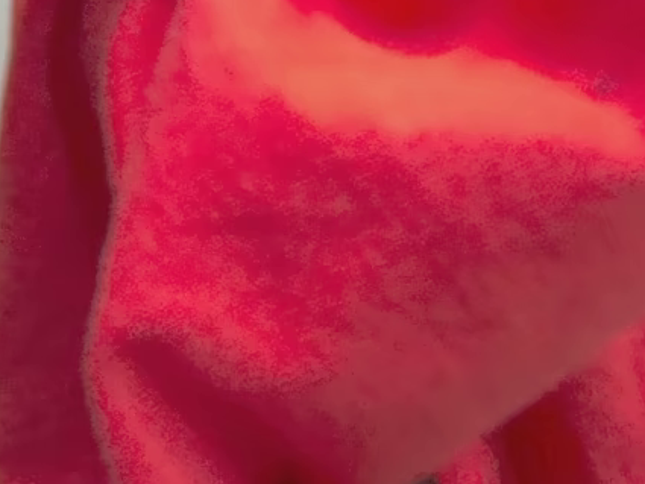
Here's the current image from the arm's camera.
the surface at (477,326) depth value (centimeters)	6.2
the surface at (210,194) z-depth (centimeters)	6.0
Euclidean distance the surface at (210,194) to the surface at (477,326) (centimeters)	2.4
